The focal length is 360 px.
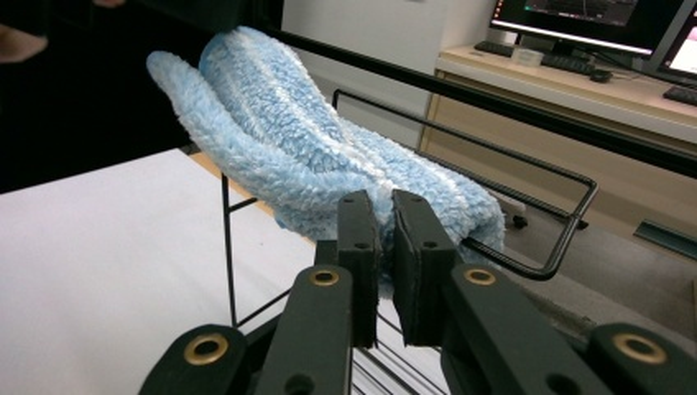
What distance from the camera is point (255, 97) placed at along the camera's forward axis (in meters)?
0.159

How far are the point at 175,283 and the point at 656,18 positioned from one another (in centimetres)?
166.0

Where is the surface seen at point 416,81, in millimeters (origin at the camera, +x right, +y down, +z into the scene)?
(211, -354, 1094)

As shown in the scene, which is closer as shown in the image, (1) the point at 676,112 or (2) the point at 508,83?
(1) the point at 676,112

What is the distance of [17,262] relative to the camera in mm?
427

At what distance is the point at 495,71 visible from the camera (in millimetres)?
1224

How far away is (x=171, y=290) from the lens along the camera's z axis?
16.60 inches

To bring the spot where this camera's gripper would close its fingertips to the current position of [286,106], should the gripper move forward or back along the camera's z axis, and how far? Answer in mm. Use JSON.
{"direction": "forward", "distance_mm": 38}

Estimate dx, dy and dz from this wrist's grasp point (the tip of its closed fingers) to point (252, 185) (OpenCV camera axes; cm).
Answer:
(-4.4, -1.1, 1.9)

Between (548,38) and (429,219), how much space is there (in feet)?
5.624

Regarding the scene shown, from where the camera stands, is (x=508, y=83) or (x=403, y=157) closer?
(x=403, y=157)

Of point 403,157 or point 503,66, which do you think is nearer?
point 403,157

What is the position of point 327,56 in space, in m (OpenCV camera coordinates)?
(-0.072, -0.505, 1.285)

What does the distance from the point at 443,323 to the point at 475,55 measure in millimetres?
1449

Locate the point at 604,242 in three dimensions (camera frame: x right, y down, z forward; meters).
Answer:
(1.240, 0.221, 1.715)

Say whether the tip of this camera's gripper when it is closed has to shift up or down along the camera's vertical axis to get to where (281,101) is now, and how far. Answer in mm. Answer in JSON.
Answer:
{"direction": "up", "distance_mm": 47}

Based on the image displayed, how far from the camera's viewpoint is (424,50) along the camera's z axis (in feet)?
4.438

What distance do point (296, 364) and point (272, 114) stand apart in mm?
119

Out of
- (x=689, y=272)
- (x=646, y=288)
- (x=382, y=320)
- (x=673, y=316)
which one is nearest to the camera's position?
(x=382, y=320)

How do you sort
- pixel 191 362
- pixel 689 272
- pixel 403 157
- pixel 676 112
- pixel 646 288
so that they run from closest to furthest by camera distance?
pixel 191 362
pixel 403 157
pixel 676 112
pixel 646 288
pixel 689 272

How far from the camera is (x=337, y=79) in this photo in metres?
1.672

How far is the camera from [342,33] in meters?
1.562

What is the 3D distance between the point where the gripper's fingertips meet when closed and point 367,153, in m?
0.026

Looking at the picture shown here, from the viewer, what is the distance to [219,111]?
153 millimetres

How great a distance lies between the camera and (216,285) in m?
0.438

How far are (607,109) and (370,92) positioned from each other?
34.47 inches

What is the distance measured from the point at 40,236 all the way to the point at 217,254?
0.761 feet
